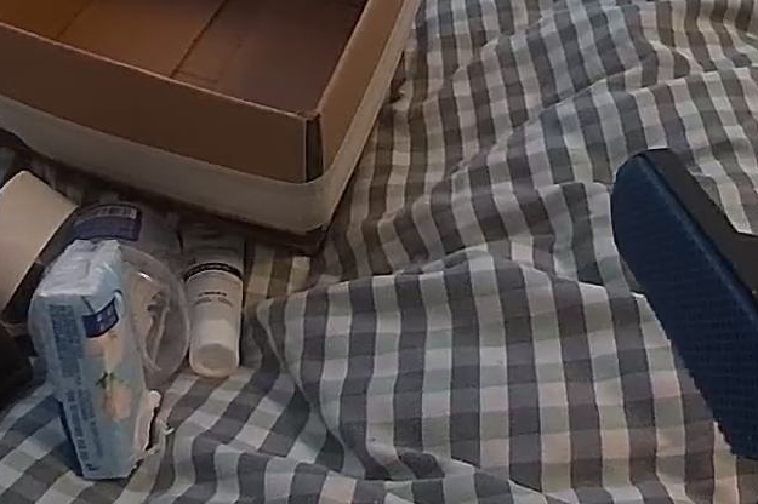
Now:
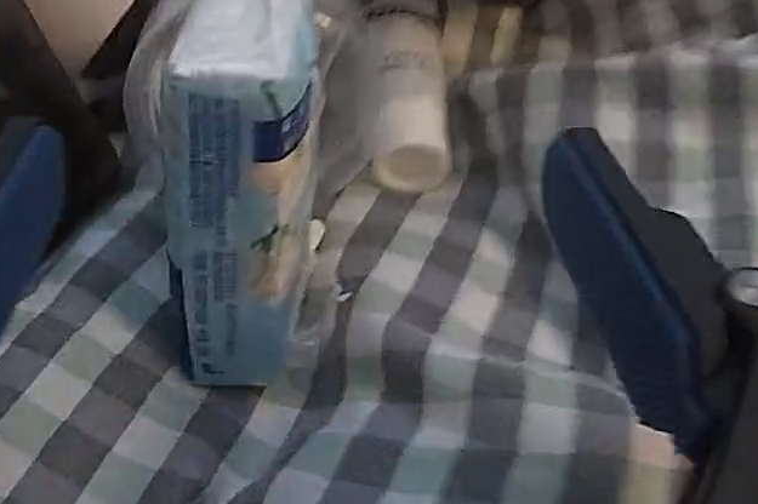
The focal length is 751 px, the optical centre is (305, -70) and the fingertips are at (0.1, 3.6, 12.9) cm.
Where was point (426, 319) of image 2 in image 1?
[218, 439]
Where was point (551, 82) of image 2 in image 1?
[299, 304]
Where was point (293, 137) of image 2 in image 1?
[105, 324]
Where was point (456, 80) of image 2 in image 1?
[251, 307]
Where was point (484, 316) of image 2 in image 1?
[258, 440]
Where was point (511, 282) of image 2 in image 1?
[278, 423]
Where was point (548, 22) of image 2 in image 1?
[328, 263]
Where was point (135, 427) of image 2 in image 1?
[49, 493]
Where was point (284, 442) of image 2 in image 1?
out of view
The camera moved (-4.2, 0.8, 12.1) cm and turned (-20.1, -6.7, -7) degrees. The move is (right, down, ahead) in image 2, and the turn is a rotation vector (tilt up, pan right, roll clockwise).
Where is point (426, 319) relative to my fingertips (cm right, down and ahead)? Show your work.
Match in image 1: (218, 439)
Lens distortion: too large to triangulate
Depth: about 13.5 cm
Right of the camera: about 2.4 cm
Down from the camera: about 7.8 cm
Offset = (right, down, depth) - fingertips = (2.4, 7.8, 13.5) - (0.1, 3.6, 12.9) = (2.3, 4.2, 0.6) cm
If I closed now, would that point be between the fingertips? no
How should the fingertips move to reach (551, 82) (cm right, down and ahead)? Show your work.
Match in image 1: (299, 304)
Lens distortion: too large to triangulate
Depth: about 18.1 cm
Right of the camera: about 6.3 cm
Down from the camera: about 3.9 cm
Offset = (right, down, depth) - fingertips = (6.3, 3.9, 18.1) - (0.1, 3.6, 12.9) = (6.2, 0.3, 5.2) cm
If I closed now, would that point be between the fingertips? no
